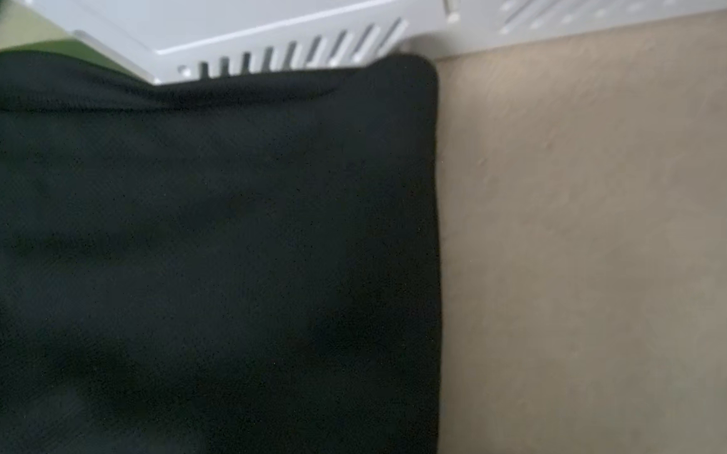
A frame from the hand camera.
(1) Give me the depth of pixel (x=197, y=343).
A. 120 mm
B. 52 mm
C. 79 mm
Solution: A
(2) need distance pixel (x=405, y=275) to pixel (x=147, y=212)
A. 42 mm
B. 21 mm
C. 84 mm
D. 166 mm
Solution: C
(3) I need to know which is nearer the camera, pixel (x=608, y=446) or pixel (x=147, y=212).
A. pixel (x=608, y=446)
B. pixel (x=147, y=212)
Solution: A
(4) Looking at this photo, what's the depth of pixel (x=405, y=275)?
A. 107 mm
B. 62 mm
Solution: A
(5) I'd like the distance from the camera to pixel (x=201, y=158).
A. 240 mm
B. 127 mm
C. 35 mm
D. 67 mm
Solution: B
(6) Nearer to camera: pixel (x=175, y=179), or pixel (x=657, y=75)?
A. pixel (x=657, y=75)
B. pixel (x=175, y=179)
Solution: A
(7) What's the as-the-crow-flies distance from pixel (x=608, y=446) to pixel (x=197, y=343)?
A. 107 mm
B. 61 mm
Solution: A
